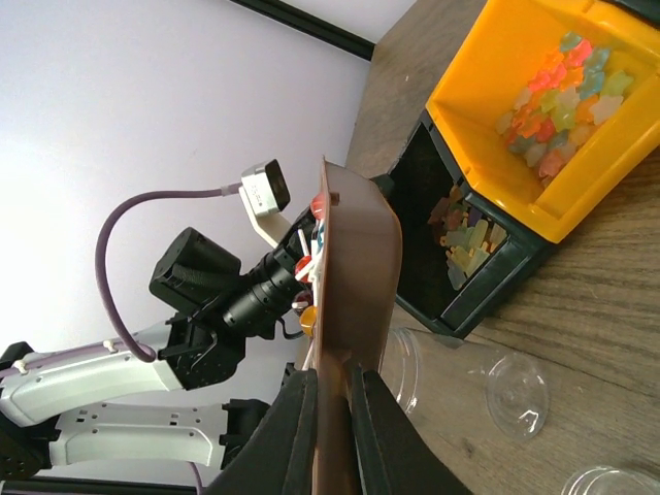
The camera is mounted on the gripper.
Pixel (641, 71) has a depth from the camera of 266 millimeters.
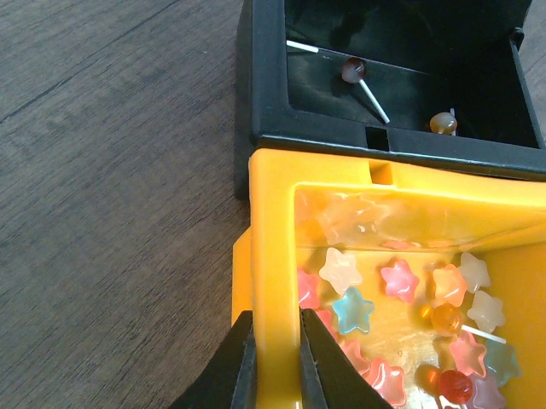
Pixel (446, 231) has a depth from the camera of 138 millimeters.
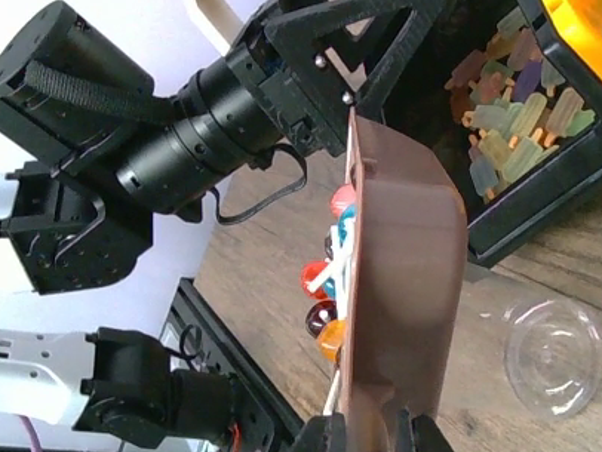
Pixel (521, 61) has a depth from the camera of 360 millimeters.
